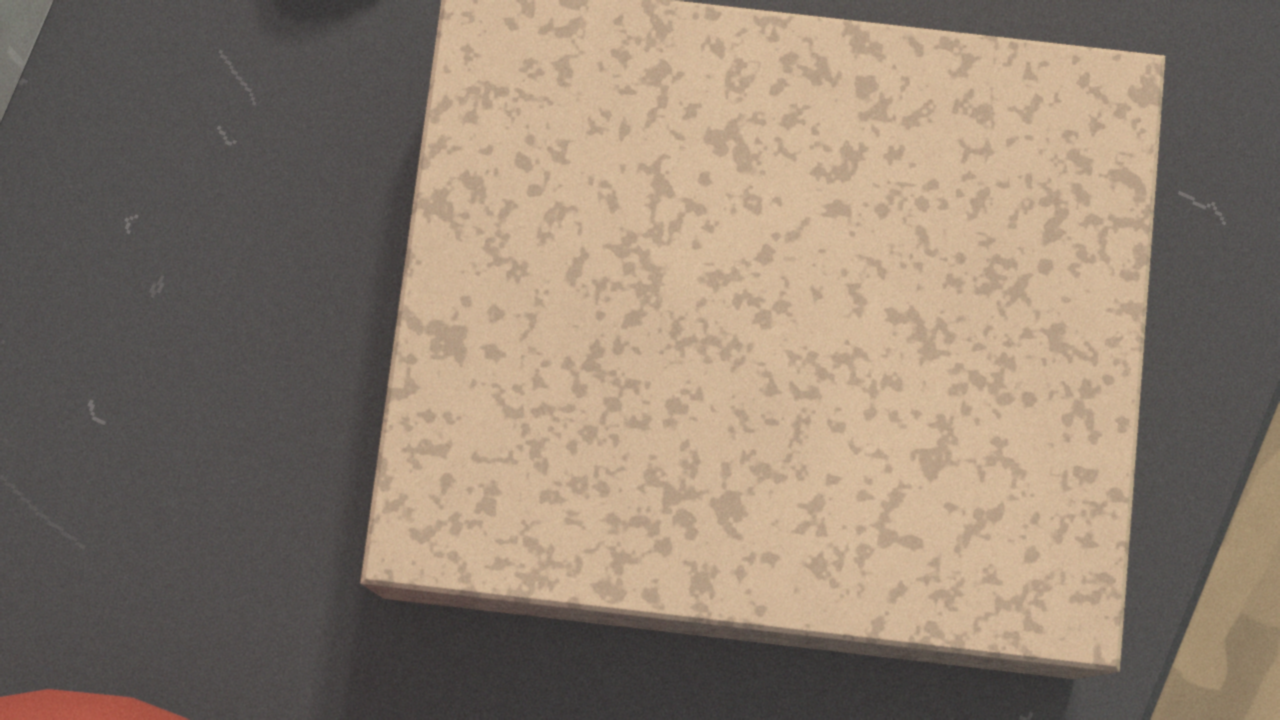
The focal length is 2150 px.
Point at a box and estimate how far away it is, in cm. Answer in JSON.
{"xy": [773, 332], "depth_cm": 35.5}
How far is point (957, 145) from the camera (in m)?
0.36
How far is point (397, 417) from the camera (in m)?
0.35
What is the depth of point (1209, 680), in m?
1.29
